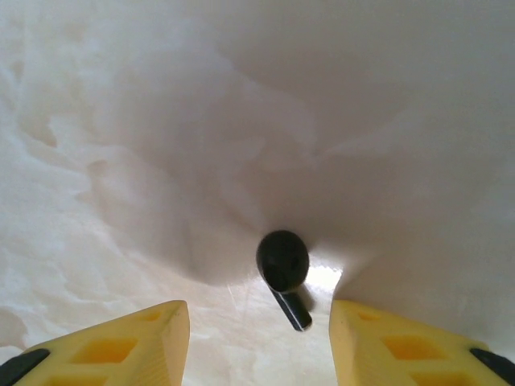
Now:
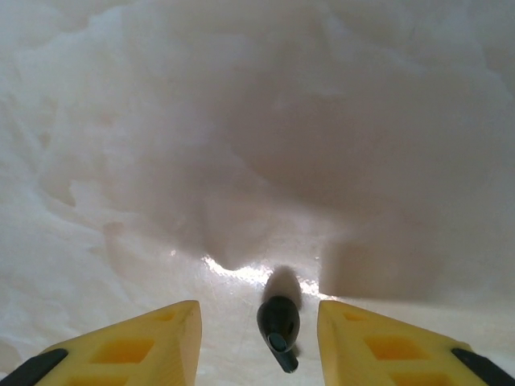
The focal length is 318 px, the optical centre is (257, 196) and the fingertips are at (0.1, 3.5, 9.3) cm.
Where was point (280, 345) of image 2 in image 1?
[280, 283]
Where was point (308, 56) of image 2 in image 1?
out of view
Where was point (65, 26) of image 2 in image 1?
out of view
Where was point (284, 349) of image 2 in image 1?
[286, 288]
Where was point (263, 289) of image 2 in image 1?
[265, 223]
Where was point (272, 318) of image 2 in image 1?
[274, 255]
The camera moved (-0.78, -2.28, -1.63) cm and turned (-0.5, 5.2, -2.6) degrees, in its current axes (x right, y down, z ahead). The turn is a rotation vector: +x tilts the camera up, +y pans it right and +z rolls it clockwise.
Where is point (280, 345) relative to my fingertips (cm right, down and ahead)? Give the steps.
Same point in image 1: (280, 283)
Lens distortion: small
Corrected for the turn = (280, 283) rotated by (0.5, -5.2, 2.6) degrees = (247, 280)
Shift in y = 280 - 345 = -65 px
Pixels from centre = 280 - 196 = 84 px
Depth = (focal length · move down - pixels from centre · move ahead) / shift = (318 · (-2.28) - 84 · (-1.63)) / (-65) = (-725.04 - (-136.92)) / (-65) = -588.12 / (-65) = 9.0 cm
Right of the camera = (x - centre x) · depth / focal length = (280 - 257) · 9.0 / 318 = 0.7 cm
Down from the camera = (y - centre y) · depth / focal length = (345 - 196) · 9.0 / 318 = 4.2 cm
Offset = (right, down, depth) - fingertips = (0.7, 4.2, 9.0) - (0.1, 3.5, 9.3) = (0.6, 0.7, -0.3) cm
Between the fingers? yes
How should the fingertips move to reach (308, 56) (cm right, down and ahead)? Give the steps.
Same point in image 1: out of view, so can't triangulate
Depth by eye ≈ 7.7 cm
Right of the camera = (x - centre x) · depth / focal length = (308 - 257) · 7.7 / 318 = 1.2 cm
Down from the camera = (y - centre y) · depth / focal length = (56 - 196) · 7.7 / 318 = -3.4 cm
Offset = (right, down, depth) - fingertips = (1.2, -3.4, 7.7) - (0.1, 3.5, 9.3) = (1.1, -6.9, -1.6) cm
Between the fingers? no
